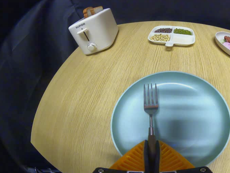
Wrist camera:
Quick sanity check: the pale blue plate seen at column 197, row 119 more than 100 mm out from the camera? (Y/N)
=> Y
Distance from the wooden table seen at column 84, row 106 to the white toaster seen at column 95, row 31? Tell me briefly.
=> ~263 mm
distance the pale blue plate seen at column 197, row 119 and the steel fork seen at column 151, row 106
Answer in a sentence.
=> They're about 85 mm apart.
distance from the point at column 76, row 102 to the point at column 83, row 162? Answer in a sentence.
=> That's roughly 164 mm.
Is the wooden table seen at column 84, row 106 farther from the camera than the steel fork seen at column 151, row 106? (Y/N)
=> Y
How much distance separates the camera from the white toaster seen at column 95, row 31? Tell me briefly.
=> 324 mm from the camera.
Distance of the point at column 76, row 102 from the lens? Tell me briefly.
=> 279 mm from the camera.
